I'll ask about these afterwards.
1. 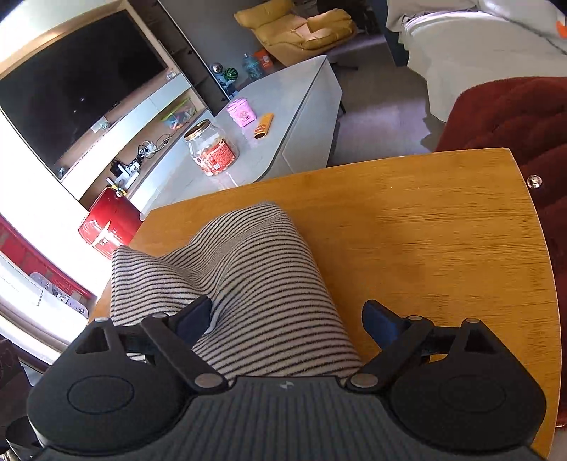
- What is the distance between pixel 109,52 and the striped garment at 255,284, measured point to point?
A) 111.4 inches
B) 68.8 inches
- A
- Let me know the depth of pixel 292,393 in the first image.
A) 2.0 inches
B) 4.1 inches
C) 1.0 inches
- A
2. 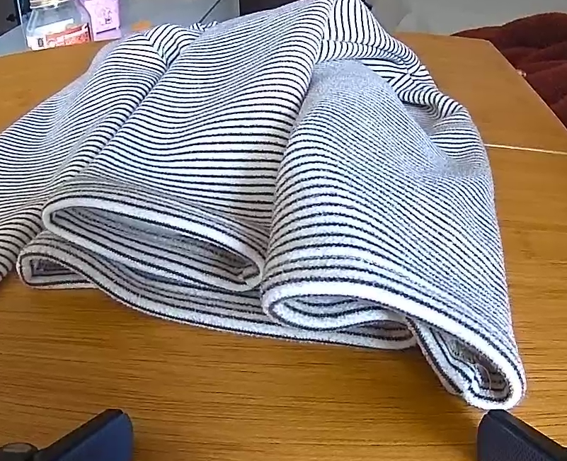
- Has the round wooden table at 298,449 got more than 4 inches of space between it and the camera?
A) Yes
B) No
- A
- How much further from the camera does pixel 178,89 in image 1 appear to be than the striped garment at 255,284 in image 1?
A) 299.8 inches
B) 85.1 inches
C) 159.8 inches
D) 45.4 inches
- B
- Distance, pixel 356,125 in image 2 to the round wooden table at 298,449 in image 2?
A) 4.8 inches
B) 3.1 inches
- A
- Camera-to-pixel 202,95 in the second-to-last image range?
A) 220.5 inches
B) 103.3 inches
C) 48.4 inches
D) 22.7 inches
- B
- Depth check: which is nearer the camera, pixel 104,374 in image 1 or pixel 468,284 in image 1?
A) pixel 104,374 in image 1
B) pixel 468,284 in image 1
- A
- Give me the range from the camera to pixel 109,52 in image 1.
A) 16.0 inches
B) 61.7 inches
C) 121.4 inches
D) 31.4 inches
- B
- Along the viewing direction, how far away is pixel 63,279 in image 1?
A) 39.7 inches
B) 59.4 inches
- B
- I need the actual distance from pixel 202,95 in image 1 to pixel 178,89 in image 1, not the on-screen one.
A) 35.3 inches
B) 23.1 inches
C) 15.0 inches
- C
